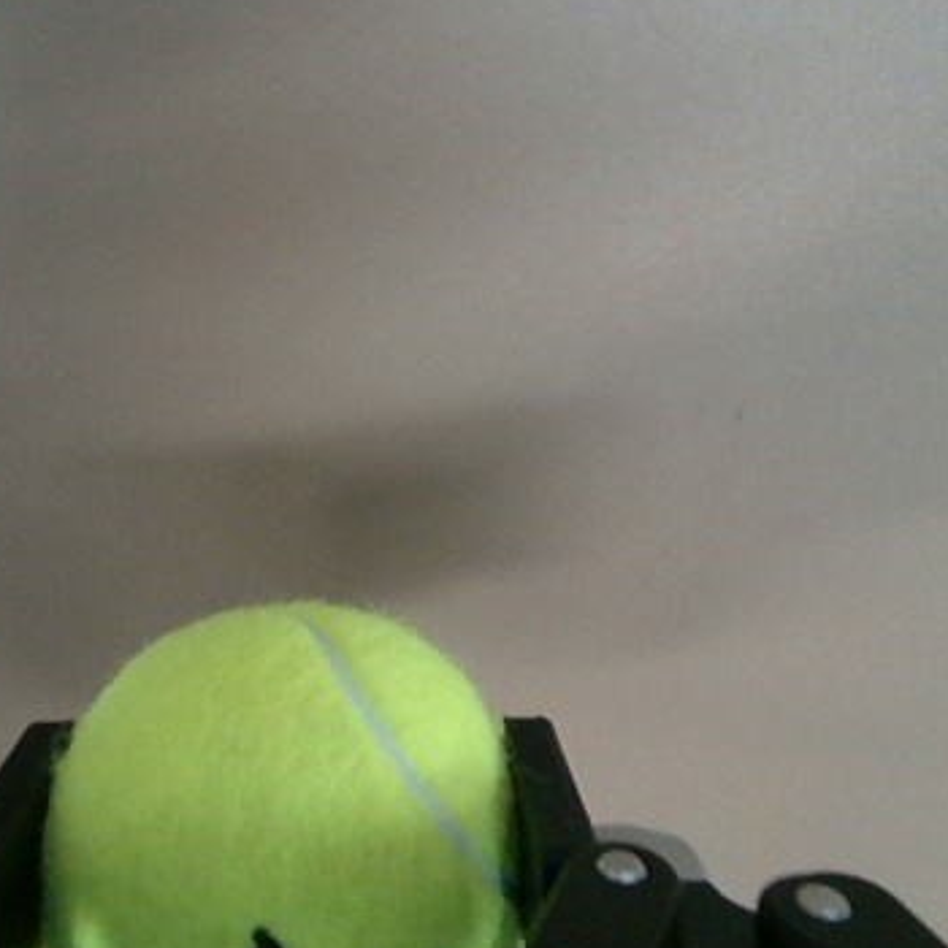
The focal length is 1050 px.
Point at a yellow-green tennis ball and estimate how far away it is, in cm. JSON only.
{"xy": [277, 830], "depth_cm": 11.4}
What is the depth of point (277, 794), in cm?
11.6
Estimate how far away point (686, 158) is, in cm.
17.1
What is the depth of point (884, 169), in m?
0.173
